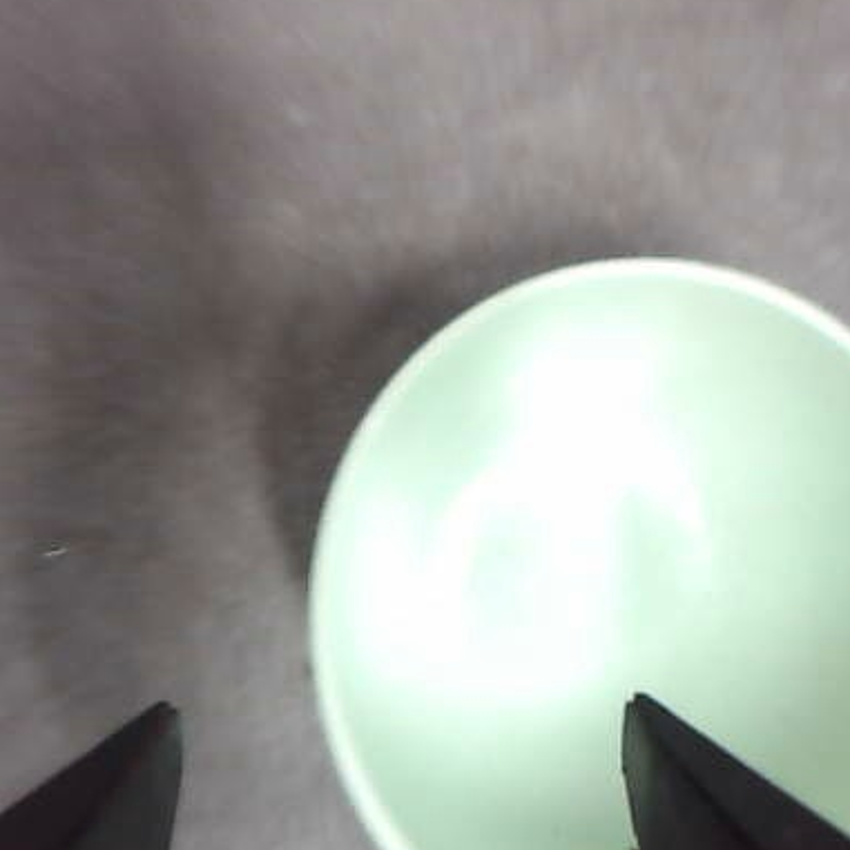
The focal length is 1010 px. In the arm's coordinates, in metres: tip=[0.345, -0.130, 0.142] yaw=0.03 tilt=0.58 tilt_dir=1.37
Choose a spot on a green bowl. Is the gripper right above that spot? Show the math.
Green bowl: at (645, 478)
Going straight down, the gripper lands at: (362, 718)
Offset right in the image ≈ 0.073 m
Offset up in the image ≈ 0.055 m
Image right, in the arm's axes = (cos(yaw), sin(yaw)) = (cos(0.03), sin(0.03)) = (1.000, 0.030)
Image up, in the arm's axes = (-sin(yaw), cos(yaw)) = (-0.030, 1.000)
Move = offset right * image right + offset up * image up = 0.073 * (1.000, 0.030) + 0.055 * (-0.030, 1.000) = (0.071, 0.057) m
Goal = tip + move = (0.345, -0.130) + (0.071, 0.057) = (0.416, -0.073) m
Length of the move = sqrt(0.071^2 + 0.057^2) = 0.091 m
Lined up (within 0.02 m)? 0.091 >= 0.02, so no
